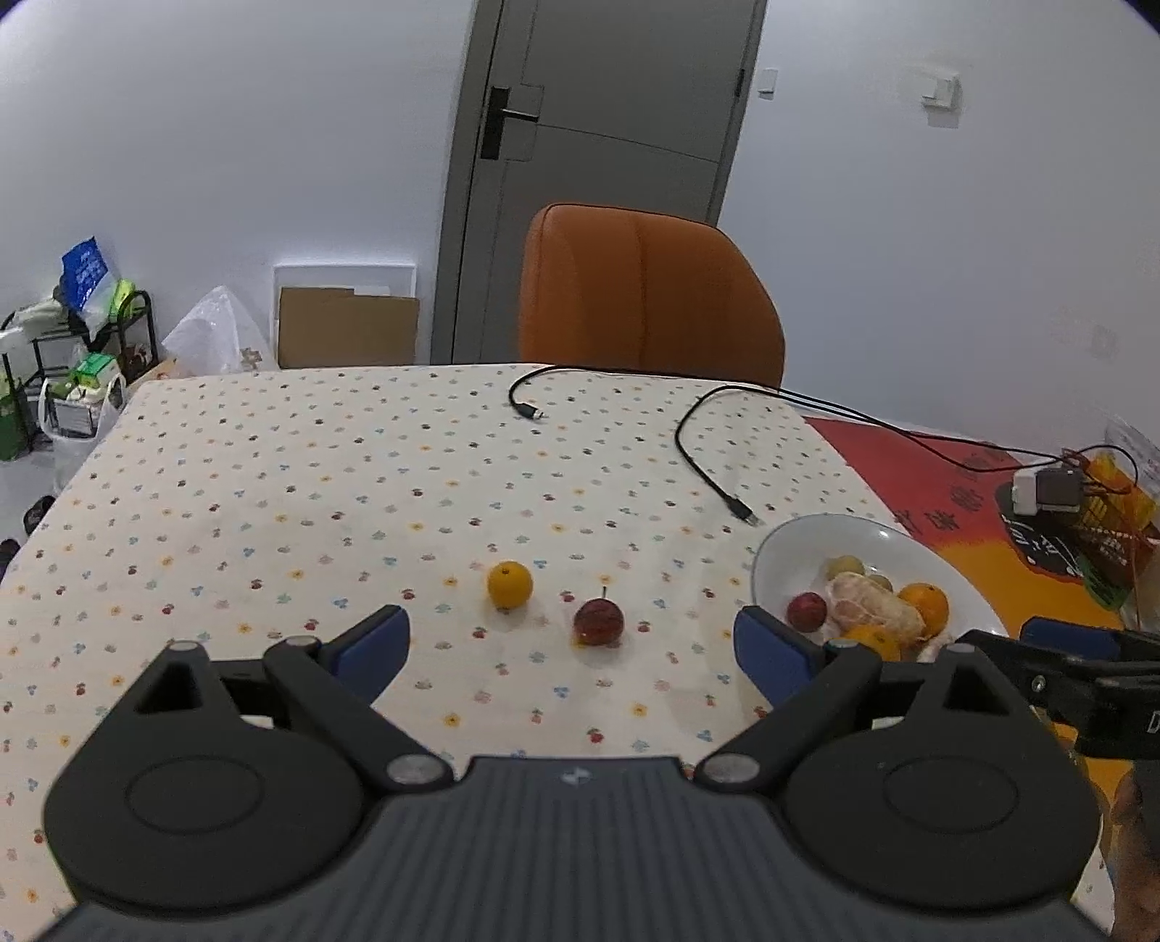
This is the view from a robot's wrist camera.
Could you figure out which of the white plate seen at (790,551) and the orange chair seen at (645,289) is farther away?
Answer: Of the white plate seen at (790,551) and the orange chair seen at (645,289), the more distant from the viewpoint is the orange chair.
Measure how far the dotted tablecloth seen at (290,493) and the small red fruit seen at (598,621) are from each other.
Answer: The actual distance between the dotted tablecloth seen at (290,493) and the small red fruit seen at (598,621) is close to 22.0 cm.
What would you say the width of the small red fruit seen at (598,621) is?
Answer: The real width of the small red fruit seen at (598,621) is roughly 2.7 cm.
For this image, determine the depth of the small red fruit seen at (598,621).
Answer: In camera coordinates, the small red fruit seen at (598,621) has a depth of 27.2 cm.
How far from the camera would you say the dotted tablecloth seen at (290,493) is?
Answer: The depth of the dotted tablecloth seen at (290,493) is 32.7 cm.
